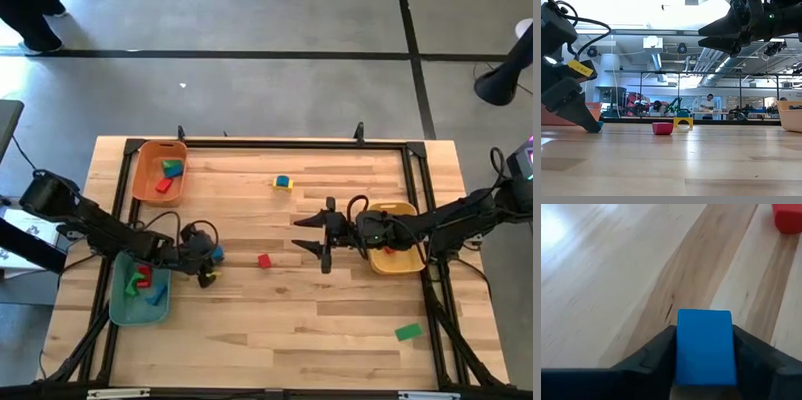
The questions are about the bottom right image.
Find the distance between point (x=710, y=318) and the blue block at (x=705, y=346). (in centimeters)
1.5 cm
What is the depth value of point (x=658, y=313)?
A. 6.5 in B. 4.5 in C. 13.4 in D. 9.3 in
B.
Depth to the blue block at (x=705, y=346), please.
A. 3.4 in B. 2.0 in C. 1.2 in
A.
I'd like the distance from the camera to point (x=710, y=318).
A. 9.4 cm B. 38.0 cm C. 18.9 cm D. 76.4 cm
A.
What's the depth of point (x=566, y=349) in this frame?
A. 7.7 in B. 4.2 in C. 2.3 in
B.
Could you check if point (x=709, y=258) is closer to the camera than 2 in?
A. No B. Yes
A.
